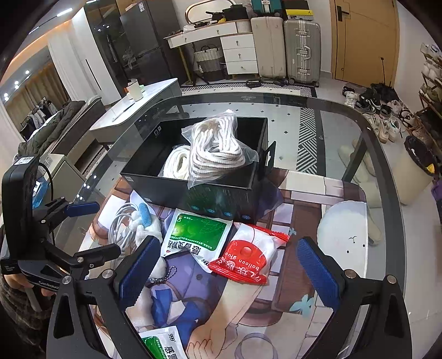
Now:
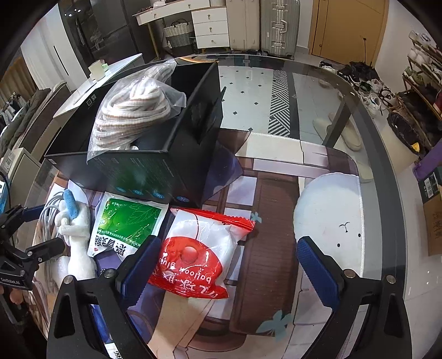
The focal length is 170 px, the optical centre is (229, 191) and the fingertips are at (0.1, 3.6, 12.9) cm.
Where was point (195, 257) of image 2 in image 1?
[249, 254]
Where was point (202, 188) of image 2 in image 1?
[257, 210]
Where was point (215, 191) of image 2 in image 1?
[265, 213]
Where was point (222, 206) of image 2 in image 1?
[270, 223]
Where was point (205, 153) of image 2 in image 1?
[260, 186]
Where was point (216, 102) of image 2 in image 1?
[268, 150]
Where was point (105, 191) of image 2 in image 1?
[176, 207]
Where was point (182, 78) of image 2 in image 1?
[245, 134]
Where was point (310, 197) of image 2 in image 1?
[329, 218]
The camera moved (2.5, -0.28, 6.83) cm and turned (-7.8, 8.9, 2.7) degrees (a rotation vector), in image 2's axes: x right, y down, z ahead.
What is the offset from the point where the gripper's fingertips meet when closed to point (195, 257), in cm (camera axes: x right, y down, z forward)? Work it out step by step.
Match in image 1: (249, 254)
Lens distortion: too large to triangulate
Depth by eye: about 10.2 cm
Right of the camera: about -2.2 cm
Down from the camera: about 4.3 cm
From the fingertips = (right, down, depth) - fingertips = (-2.2, 4.3, 10.2) - (0.1, 3.6, 12.9) = (-2.3, 0.7, -2.7) cm
Is that point where the fingertips would close? maybe
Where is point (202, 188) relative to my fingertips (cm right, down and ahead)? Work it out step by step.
Match in image 1: (257, 210)
Lens distortion: small
Without the rotation = (257, 210) rotated by (7.8, -8.9, -2.7) degrees = (231, 186)
Disparity in x = 231 - 202 = 29 px
Pixels from centre = 231 - 229 = 2 px
Depth = (focal length * move right - pixels from centre * move ahead) / disparity = (170 * 2.5 - 2 * 6.83) / 29 = (425 - 13.66) / 29 = 411.34 / 29 = 14.2 cm
Right of the camera = (x - centre x) * depth / focal length = (202 - 229) * 14.2 / 170 = -2.3 cm
Down from the camera = (y - centre y) * depth / focal length = (188 - 191) * 14.2 / 170 = -0.3 cm
From the fingertips = (right, down, depth) - fingertips = (-2.3, -0.3, 14.2) - (0.1, 3.6, 12.9) = (-2.4, -3.9, 1.3) cm
Is that point where the fingertips would close? no
